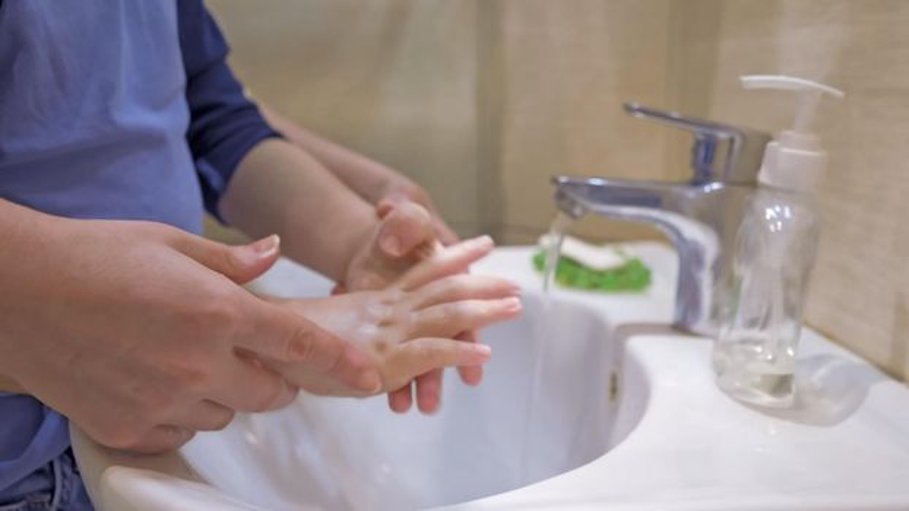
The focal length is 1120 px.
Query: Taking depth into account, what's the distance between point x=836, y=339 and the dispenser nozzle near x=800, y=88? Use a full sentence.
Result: Going straight from point x=836, y=339 to the dispenser nozzle near x=800, y=88 covers 16.8 centimetres.
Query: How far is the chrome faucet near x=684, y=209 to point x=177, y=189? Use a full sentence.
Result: The distance from the chrome faucet near x=684, y=209 to point x=177, y=189 is 29.3 centimetres.
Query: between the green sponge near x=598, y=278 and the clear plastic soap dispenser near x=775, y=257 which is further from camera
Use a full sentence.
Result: Comparing how far the green sponge near x=598, y=278 and the clear plastic soap dispenser near x=775, y=257 are from the camera, the farther is the green sponge.
